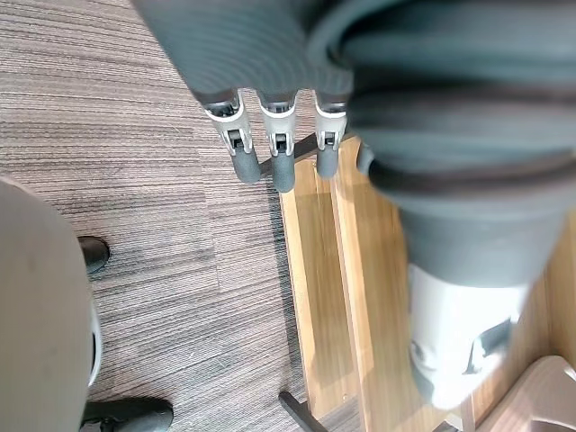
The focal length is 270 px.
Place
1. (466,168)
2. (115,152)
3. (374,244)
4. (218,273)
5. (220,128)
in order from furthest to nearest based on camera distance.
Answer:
(218,273) → (115,152) → (374,244) → (220,128) → (466,168)

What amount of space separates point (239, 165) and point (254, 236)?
452mm

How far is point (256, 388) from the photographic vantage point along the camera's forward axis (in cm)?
59.8

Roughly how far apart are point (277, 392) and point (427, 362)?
67.2 centimetres

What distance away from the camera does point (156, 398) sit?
495 millimetres

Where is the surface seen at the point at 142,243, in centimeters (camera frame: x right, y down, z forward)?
(-27.7, 3.7, 48.5)

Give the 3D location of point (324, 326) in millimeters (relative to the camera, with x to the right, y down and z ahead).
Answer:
(58, 217, 567)

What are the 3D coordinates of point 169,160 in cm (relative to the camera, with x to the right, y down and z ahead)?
(-24.0, -11.7, 50.9)

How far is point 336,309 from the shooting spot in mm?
578

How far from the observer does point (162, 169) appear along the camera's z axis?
50.3cm

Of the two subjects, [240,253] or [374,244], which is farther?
[240,253]

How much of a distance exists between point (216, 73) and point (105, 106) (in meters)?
0.52

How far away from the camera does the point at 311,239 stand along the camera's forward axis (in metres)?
0.55

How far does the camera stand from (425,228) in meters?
0.05

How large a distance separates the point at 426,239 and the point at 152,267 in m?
0.53

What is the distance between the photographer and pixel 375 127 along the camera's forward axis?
49 mm

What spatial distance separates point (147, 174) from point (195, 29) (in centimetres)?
50.1

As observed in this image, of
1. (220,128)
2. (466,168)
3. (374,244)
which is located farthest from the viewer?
(374,244)

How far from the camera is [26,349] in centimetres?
11.5

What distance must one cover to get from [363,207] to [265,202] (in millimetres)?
282

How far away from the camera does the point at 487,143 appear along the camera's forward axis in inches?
1.62

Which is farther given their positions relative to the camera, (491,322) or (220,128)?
(220,128)

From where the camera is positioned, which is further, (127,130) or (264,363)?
(264,363)
